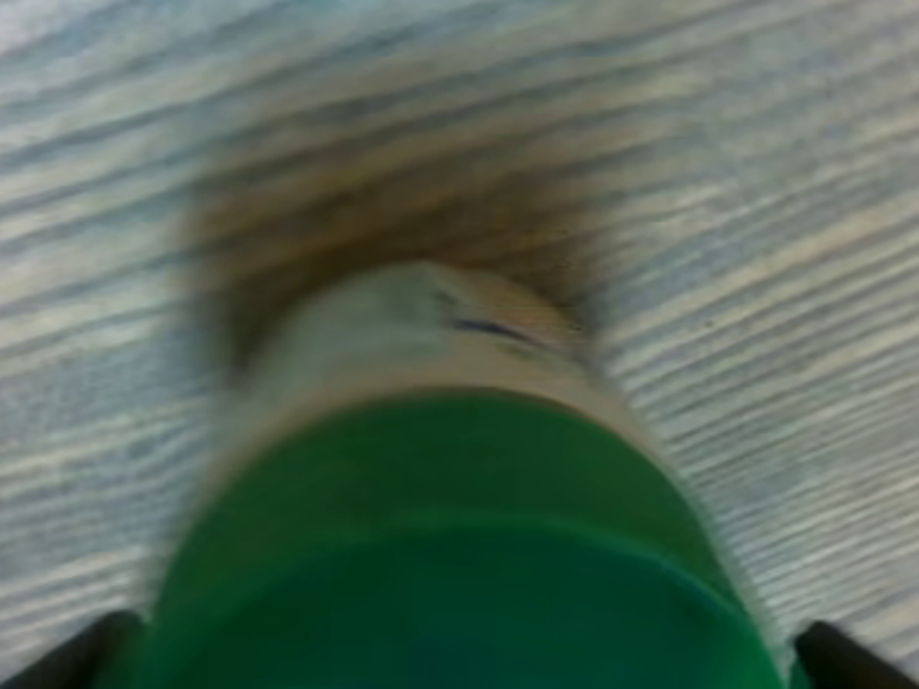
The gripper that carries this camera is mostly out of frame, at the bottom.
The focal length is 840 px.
Prompt: From the wrist cam's point of view, where is the bottle at x=453, y=641 relative to the gripper's aim, horizontally and vertically, in m? Leave out the unit. Positive means right and down.
Response: -0.002, -0.022

Prompt: Range to the bottle at x=453, y=641, in m? Leave out the unit.
Response: 0.067

